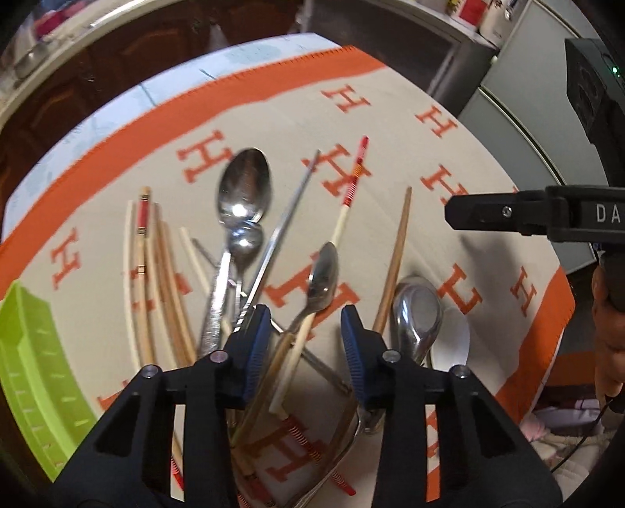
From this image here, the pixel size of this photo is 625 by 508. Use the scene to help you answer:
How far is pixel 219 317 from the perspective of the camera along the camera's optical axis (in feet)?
0.464

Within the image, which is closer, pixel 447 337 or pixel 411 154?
pixel 447 337

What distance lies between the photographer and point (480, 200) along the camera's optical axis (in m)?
0.113

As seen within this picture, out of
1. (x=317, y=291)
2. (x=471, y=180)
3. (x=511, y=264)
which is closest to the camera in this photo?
(x=317, y=291)

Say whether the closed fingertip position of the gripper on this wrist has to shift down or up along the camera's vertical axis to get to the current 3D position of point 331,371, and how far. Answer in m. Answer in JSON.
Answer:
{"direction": "down", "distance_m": 0.044}

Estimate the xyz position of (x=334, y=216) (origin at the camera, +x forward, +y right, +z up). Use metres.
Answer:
(0.180, 0.021, 0.023)

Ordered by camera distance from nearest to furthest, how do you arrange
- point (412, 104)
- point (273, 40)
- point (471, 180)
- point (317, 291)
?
point (317, 291)
point (471, 180)
point (412, 104)
point (273, 40)

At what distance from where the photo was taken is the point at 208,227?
0.165 m

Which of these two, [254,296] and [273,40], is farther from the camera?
[273,40]

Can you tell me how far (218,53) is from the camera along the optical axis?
27.5 cm

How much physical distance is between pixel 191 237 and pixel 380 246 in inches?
5.46

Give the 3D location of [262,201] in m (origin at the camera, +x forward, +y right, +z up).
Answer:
(0.164, -0.030, 0.032)

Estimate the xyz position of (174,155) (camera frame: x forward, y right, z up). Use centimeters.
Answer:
(18.5, -12.0, 8.3)

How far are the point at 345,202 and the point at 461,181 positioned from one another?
144 mm

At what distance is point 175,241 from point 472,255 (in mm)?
249

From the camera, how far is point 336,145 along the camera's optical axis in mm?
207

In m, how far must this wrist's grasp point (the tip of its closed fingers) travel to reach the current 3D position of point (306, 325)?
0.023

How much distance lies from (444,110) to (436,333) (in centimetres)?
30.4

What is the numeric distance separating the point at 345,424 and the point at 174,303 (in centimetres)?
13.8

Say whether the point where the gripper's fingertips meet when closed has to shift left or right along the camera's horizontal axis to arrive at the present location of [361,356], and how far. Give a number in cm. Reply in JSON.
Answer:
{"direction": "right", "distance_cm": 2.1}

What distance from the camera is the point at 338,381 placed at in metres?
0.136

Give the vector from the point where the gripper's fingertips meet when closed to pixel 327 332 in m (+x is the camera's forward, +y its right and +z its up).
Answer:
(0.018, 0.014, -0.020)

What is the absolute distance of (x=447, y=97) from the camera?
1.569ft

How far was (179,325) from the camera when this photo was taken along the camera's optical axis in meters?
0.137

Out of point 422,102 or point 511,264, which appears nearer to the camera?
point 511,264

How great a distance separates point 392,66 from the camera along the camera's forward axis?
0.551 m

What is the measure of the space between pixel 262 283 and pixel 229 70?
29.4 cm
